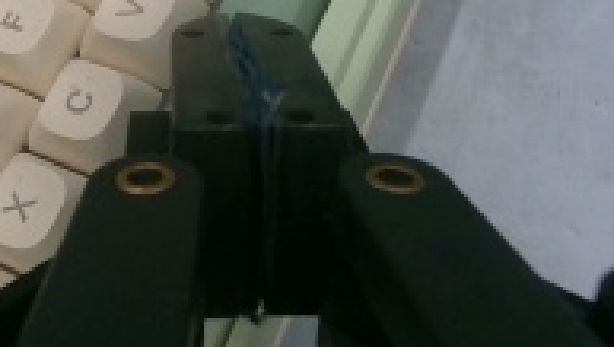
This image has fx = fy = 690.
### How far off is the spot at pixel [364, 272] from whoever took this picture, in millimeters? Reply in plain English.
Maybe 75 millimetres.

### How far off is the spot at pixel [116, 39] from whoever took this picture, in millimeters? Reply in plain English.
Maybe 110 millimetres.

### How far off is the spot at pixel [536, 186] from whoever took this picture, in millimeters? Reply in plain English.
Maybe 129 millimetres.

### How far off is the spot at pixel [361, 148] from whoever took this picture, in millimeters? Reply in plain English.
Maybe 92 millimetres.

### How far off is the spot at pixel [443, 14] from whoever took this picture, in millimeters? Reply in plain English.
Maybe 142 millimetres.

